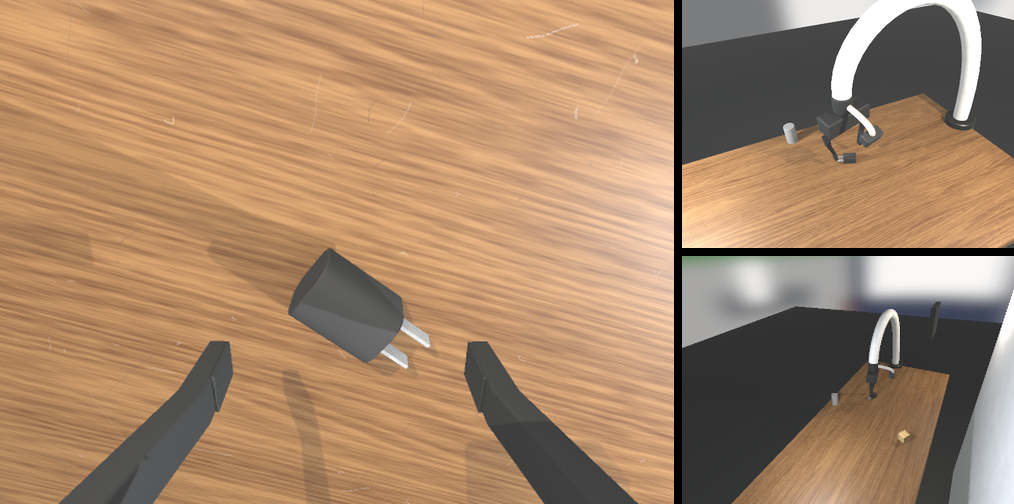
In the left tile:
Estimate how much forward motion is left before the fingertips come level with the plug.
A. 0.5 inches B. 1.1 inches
A
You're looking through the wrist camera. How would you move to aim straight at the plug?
right: 0.1 inches; up: 0.4 inches
